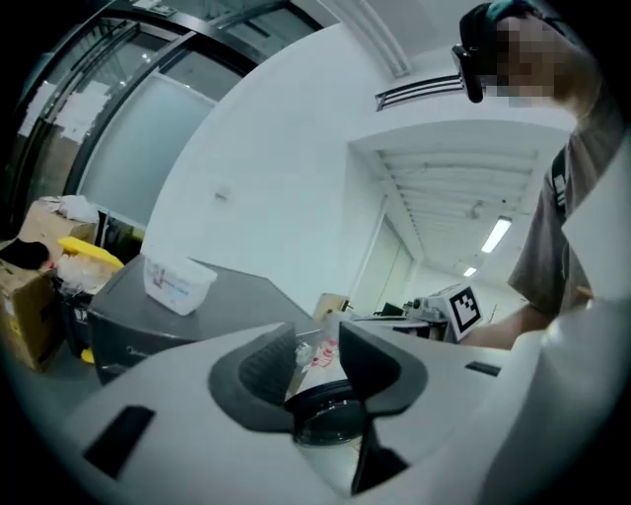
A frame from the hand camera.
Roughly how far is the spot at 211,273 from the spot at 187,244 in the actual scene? 788mm or so.
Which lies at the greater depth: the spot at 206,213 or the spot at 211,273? The spot at 206,213 is deeper.
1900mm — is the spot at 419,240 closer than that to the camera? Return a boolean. False
